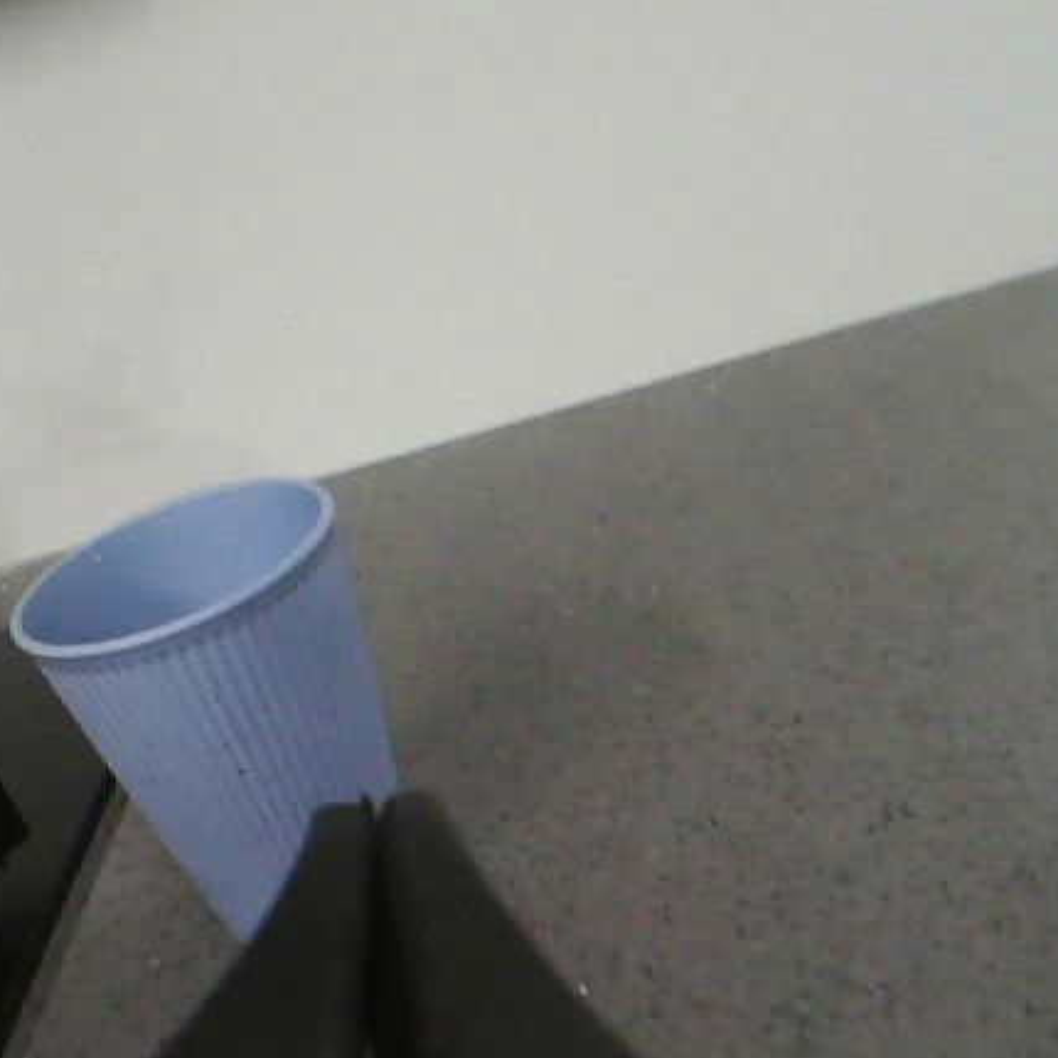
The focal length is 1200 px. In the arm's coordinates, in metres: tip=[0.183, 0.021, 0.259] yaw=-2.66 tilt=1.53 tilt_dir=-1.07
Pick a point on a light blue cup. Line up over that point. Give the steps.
Light blue cup: at (198, 636)
Going straight down, the gripper lands: below the picture
Error right in the picture ≈ -0.051 m
Error up in the picture ≈ 0.136 m
Picture right, in the arm's axes = (cos(yaw), sin(yaw)) = (cos(-2.66), sin(-2.66)) = (-0.886, -0.463)
Picture up, in the arm's axes = (-sin(yaw), cos(yaw)) = (0.463, -0.886)
Move = error right × picture right + error up × picture up = -0.051 × (-0.886, -0.463) + 0.136 × (0.463, -0.886) = (0.108, -0.097) m
New position = tip + move = (0.183, 0.021) + (0.108, -0.097) = (0.291, -0.076) m
Distance to move = √(0.108² + (-0.097)²) = 0.145 m
Lined up before moving (within 0.02 m)? 0.145 ≥ 0.02, so no
